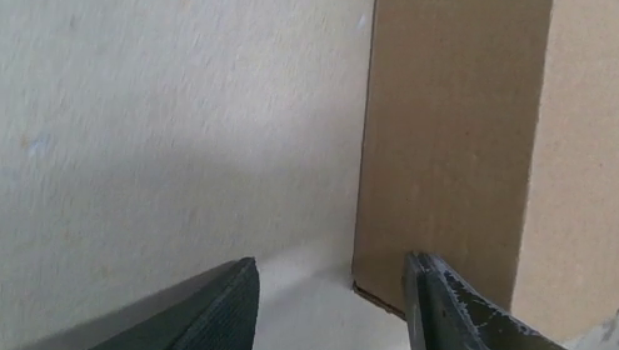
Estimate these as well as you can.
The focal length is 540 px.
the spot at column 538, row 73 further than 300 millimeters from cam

Nope.

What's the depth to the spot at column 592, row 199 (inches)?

5.9 inches.

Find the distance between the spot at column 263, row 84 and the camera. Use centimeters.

14.5 centimeters.

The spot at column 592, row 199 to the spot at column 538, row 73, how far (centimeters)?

4.8 centimeters.

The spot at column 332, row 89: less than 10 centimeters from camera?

Nope.

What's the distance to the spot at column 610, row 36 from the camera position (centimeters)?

13.9 centimeters.

